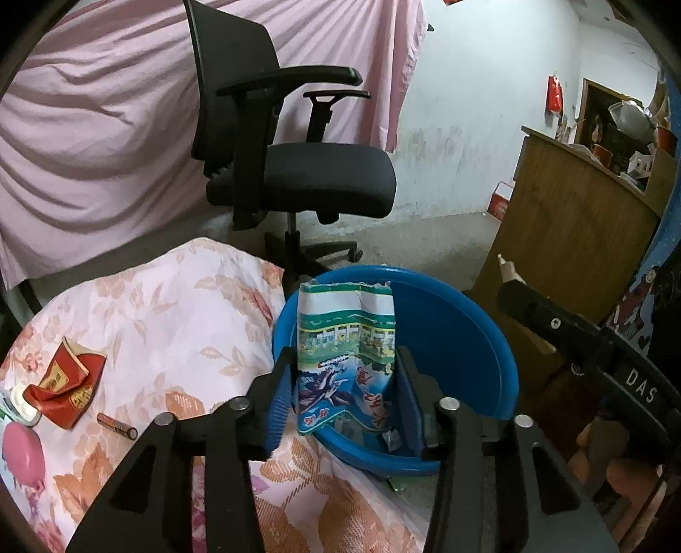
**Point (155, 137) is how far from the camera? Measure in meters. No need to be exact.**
0.58m.

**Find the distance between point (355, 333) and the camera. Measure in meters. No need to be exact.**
0.11m.

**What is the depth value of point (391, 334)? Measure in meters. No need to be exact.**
0.10m.

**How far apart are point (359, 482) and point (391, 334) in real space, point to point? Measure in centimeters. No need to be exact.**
12cm.

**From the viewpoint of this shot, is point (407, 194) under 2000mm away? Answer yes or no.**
Yes.

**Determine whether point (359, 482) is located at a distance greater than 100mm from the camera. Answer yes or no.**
Yes.

